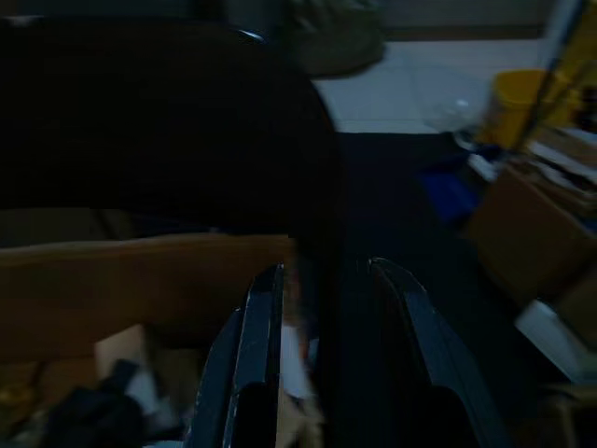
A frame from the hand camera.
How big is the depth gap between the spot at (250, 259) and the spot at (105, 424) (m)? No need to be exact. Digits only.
0.07

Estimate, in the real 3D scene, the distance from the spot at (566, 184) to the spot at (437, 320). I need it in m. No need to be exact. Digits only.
0.81

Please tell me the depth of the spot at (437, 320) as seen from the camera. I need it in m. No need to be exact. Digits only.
0.08

